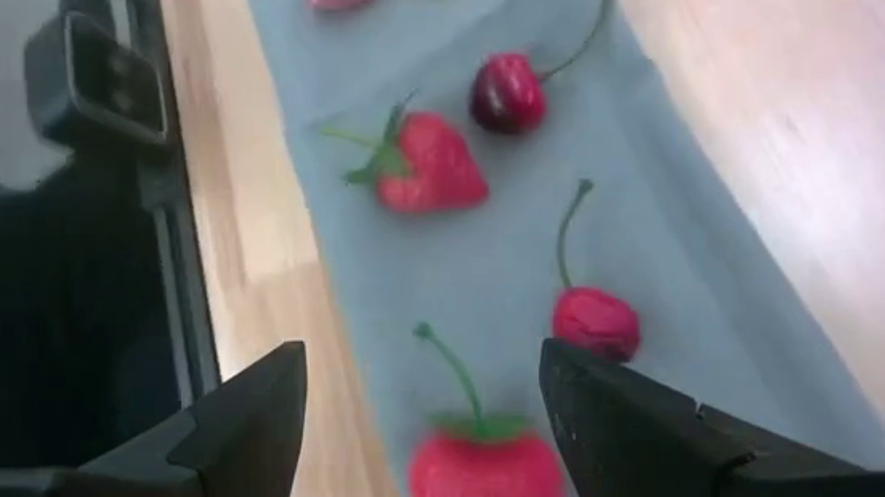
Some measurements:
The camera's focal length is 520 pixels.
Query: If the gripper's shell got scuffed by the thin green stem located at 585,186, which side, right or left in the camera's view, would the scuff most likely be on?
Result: Right.
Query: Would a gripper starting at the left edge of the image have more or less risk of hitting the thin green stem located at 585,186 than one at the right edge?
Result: Less.
